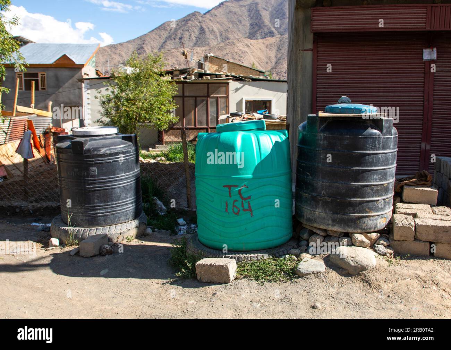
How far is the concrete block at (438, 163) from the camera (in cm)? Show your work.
Opposite edges: (438, 156), (438, 172)
True size ≈ 25.5 cm
Size in pixels = 172 - 156 = 16 px
Focal length ≈ 380 px
Depth = focal length · true size / size in pixels = 380 · 25.5 / 16 = 605.6 cm
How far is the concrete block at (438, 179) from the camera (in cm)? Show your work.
Opposite edges: (439, 171), (437, 187)
True size ≈ 24.9 cm
Size in pixels = √((439 - 437)² + (187 - 171)²) = 16 px
Depth = focal length · true size / size in pixels = 380 · 24.9 / 16 = 591.4 cm
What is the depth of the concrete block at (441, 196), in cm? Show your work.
Opposite edges: (441, 187), (440, 205)
True size ≈ 27.3 cm
Size in pixels = √((441 - 440)² + (205 - 187)²) = 18 px
Depth = focal length · true size / size in pixels = 380 · 27.3 / 18 = 576.3 cm
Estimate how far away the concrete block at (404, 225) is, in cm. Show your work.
Opposite edges: (403, 214), (403, 241)
True size ≈ 32.8 cm
Size in pixels = 241 - 214 = 27 px
Depth = focal length · true size / size in pixels = 380 · 32.8 / 27 = 461.6 cm
